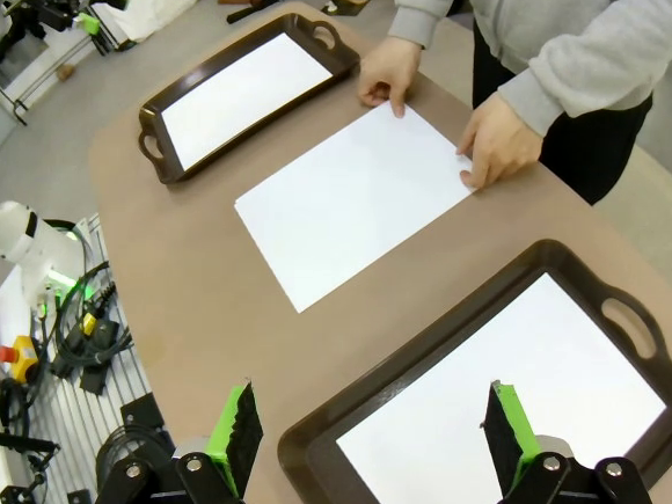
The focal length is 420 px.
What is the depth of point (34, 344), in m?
0.712
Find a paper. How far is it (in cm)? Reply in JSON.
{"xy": [334, 211], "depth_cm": 54.7}
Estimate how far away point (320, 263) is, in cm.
51.8
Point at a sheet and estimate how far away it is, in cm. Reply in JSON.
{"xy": [279, 70], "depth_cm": 70.3}
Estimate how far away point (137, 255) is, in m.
0.593
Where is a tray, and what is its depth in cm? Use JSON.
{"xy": [315, 37], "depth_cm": 72.8}
